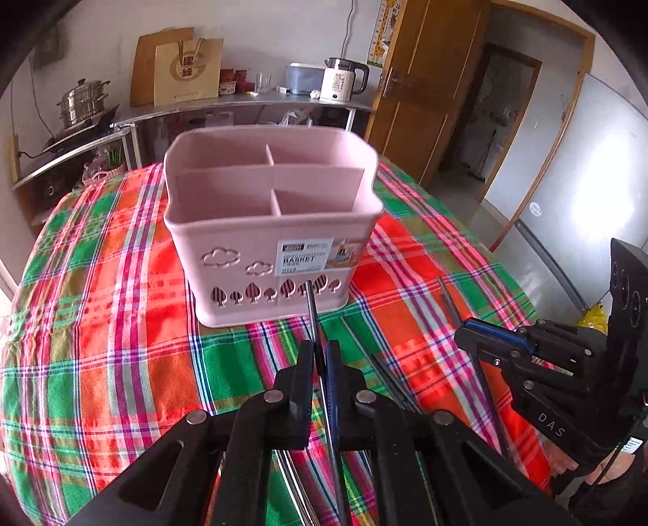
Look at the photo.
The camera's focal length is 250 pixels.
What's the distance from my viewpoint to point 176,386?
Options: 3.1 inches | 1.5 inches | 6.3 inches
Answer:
6.3 inches
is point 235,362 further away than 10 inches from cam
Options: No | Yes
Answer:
No
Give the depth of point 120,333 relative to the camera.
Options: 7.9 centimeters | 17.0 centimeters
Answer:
17.0 centimeters
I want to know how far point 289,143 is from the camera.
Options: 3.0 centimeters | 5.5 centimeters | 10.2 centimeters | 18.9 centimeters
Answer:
18.9 centimeters
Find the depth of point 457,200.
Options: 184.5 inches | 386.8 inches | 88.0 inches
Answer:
88.0 inches
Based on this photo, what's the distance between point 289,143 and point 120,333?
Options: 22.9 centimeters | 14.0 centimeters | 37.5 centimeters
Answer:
22.9 centimeters
